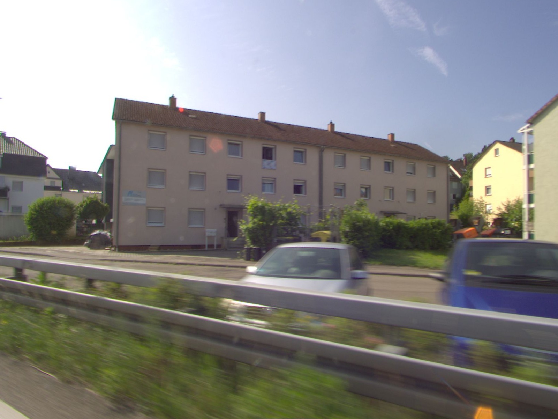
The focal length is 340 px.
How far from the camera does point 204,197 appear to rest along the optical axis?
84.9ft

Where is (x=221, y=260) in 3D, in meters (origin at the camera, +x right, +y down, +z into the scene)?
(-2.90, 2.50, 17.41)

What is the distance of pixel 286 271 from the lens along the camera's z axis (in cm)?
600

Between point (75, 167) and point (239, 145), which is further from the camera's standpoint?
point (75, 167)

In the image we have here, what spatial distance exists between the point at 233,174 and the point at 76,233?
19060 mm

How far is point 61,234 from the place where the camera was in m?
31.7

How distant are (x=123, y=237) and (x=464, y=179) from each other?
73.6m

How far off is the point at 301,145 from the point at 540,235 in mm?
18079

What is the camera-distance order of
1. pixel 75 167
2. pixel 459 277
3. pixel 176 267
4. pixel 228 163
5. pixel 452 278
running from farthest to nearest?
pixel 75 167 > pixel 228 163 > pixel 176 267 > pixel 452 278 > pixel 459 277

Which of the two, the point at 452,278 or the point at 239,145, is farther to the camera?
the point at 239,145

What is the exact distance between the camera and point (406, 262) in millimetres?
15959

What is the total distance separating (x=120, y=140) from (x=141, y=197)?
156 inches

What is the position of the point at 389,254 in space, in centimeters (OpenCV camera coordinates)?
(637, 248, 1959)

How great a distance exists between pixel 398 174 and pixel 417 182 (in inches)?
102

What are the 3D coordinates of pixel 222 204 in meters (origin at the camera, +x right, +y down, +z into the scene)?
(-4.26, -0.34, 26.10)

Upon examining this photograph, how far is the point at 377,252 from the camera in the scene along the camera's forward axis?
65.5ft

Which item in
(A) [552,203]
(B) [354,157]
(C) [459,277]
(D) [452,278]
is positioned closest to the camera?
(C) [459,277]

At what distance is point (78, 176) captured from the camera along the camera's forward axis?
7430 centimetres

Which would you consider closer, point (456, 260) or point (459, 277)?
point (459, 277)

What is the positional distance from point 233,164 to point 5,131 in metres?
44.3

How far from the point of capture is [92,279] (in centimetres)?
434

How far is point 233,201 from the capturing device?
26.7 m

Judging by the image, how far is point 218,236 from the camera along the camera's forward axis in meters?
26.1
